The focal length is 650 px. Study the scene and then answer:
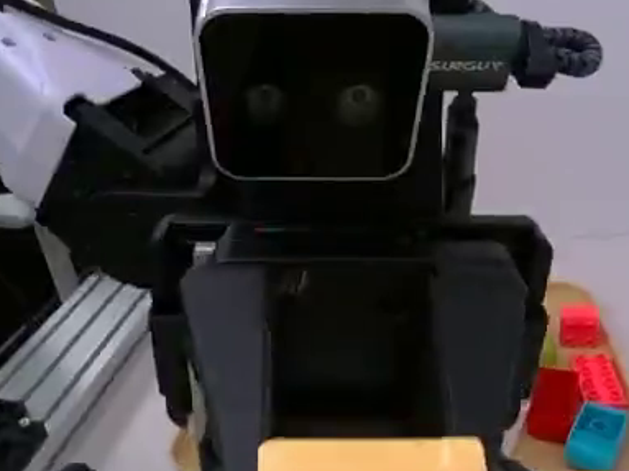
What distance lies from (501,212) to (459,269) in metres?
0.684

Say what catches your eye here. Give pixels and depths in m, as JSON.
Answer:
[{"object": "wooden parts tray", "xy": [628, 468], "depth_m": 0.465}]

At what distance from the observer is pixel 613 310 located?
651 mm

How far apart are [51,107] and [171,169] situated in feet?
0.163

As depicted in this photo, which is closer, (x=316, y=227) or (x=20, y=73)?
(x=316, y=227)

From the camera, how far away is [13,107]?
241mm

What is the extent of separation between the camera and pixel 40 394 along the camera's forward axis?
0.611 m

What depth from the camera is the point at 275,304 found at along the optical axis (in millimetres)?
145

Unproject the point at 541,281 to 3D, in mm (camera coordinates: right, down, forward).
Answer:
(57, 12, 165)

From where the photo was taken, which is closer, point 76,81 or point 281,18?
point 281,18

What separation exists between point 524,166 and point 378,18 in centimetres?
69.5

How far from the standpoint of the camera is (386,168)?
0.144 meters

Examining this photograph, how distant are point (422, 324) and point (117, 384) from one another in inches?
22.63

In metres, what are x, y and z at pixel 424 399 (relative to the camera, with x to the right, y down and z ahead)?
(0.024, 0.036, 0.143)

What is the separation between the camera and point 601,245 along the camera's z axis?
0.770 m

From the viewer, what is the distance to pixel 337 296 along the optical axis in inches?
5.95

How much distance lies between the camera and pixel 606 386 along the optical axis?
0.529 meters

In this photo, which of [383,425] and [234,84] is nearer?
[234,84]
